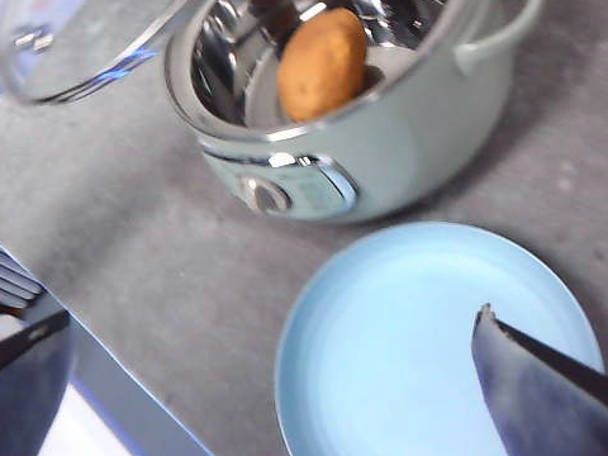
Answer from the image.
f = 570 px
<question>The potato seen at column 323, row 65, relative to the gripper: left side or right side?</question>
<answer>right</answer>
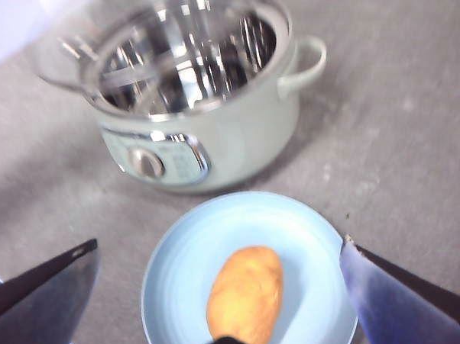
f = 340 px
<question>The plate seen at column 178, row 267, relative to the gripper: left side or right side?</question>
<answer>left</answer>
